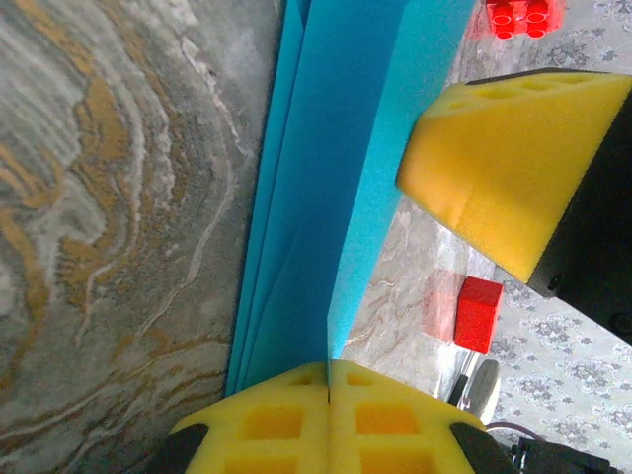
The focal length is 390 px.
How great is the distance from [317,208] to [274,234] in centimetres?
1.1

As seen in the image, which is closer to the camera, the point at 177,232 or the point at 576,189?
the point at 177,232

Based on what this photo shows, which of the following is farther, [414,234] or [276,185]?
[414,234]

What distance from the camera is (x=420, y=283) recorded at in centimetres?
20.1

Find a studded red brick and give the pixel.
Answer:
[523, 14]

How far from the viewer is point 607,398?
59.4 cm

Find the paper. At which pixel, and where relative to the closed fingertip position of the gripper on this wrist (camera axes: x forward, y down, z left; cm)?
[335,178], offset (-2.4, -4.5, -0.1)

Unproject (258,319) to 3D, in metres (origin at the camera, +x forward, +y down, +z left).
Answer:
(0.079, 0.017, 0.013)

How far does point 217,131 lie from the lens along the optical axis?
6.4 centimetres

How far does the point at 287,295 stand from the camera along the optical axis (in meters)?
0.08

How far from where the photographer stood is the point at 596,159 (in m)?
0.09

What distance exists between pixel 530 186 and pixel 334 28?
5.8cm

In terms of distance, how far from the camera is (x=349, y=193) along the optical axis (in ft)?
0.23

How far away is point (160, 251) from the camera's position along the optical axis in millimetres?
59

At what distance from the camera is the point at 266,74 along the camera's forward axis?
7.1cm

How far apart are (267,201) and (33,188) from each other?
41mm

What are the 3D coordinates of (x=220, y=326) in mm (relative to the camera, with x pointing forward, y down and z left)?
(75, 17, 19)

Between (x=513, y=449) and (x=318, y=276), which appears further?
(x=513, y=449)

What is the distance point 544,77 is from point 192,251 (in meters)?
0.10
